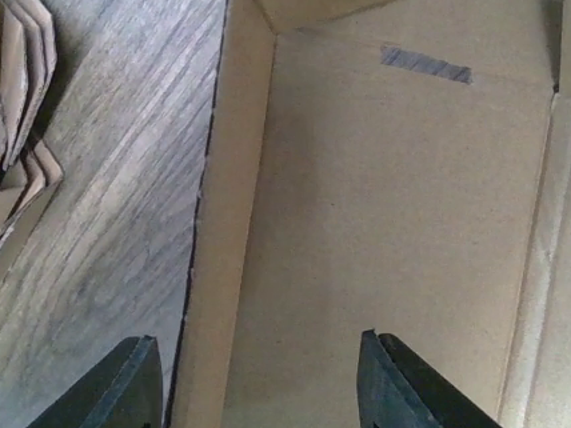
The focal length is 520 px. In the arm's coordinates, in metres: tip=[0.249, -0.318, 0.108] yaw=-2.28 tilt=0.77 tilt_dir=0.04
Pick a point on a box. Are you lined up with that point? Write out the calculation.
Box: at (407, 184)
Spot straight below the gripper: (399, 308)
Error right in the picture ≈ 0.004 m
Error up in the picture ≈ 0.037 m
Picture right, in the arm's axes = (cos(yaw), sin(yaw)) = (cos(-2.28), sin(-2.28)) = (-0.651, -0.759)
Picture up, in the arm's axes = (-sin(yaw), cos(yaw)) = (0.759, -0.651)
Move = error right * picture right + error up * picture up = 0.004 * (-0.651, -0.759) + 0.037 * (0.759, -0.651) = (0.025, -0.027) m
Goal = tip + move = (0.249, -0.318) + (0.025, -0.027) = (0.274, -0.345) m
Distance to move = sqrt(0.025^2 + (-0.027)^2) = 0.037 m
Lined up (within 0.02 m)? 0.037 >= 0.02, so no
